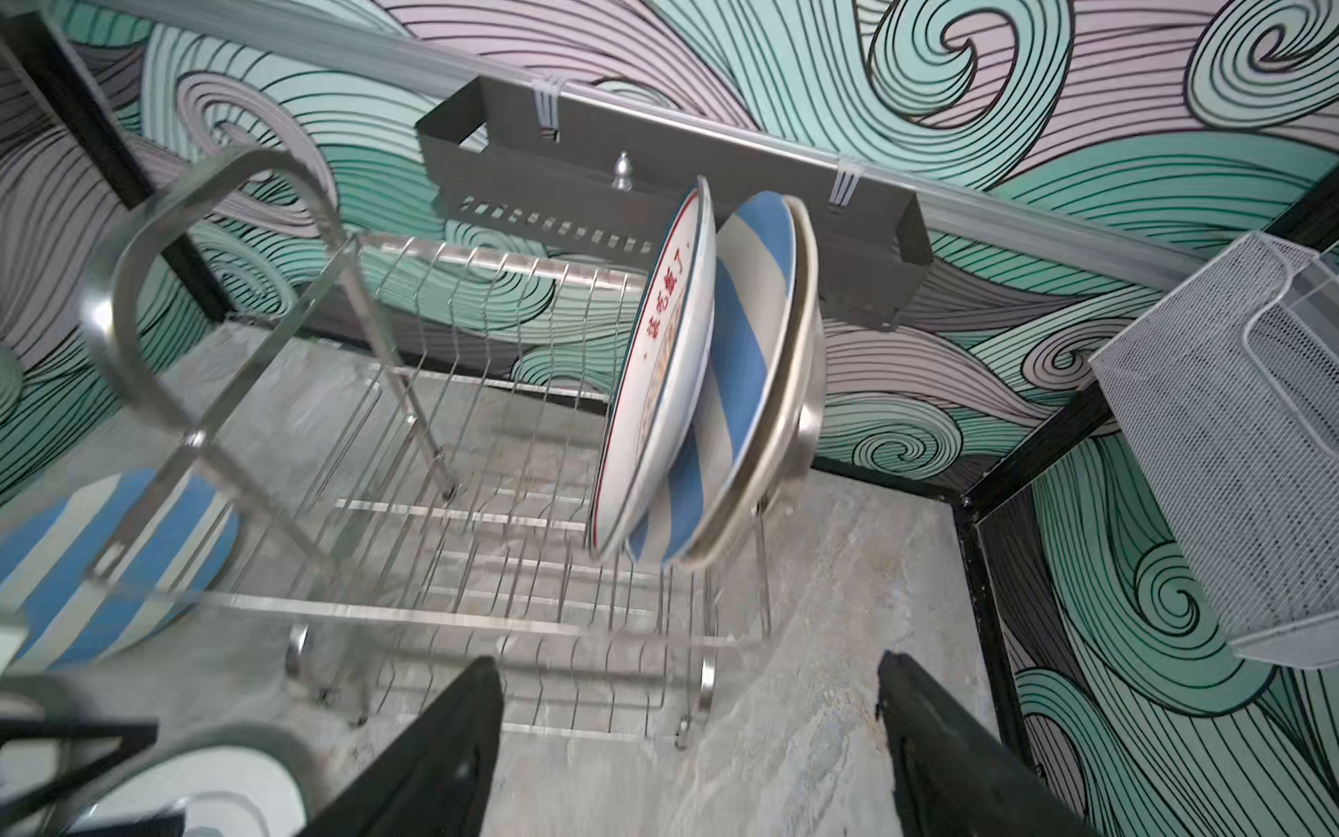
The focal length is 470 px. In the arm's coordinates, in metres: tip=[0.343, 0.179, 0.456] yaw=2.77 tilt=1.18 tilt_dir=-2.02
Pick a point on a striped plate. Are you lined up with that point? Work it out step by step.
Striped plate: at (755, 239)
Spot straight below the gripper: (601, 807)
Offset right in the image ~ 0.040 m
Offset up in the image ~ 0.187 m
Image right, in the arm's axes = (cos(yaw), sin(yaw)) = (cos(2.77), sin(2.77)) = (-0.932, 0.363)
Image up, in the arm's axes = (-sin(yaw), cos(yaw)) = (-0.363, -0.932)
Move = offset right * image right + offset up * image up = 0.040 * (-0.932, 0.363) + 0.187 * (-0.363, -0.932) = (-0.105, -0.160) m
New position = tip + move = (0.343, 0.179) + (-0.105, -0.160) = (0.238, 0.019) m
Distance to move = sqrt((-0.105)**2 + (-0.160)**2) = 0.191 m
Lined up (within 0.02 m)? 0.191 >= 0.02, so no
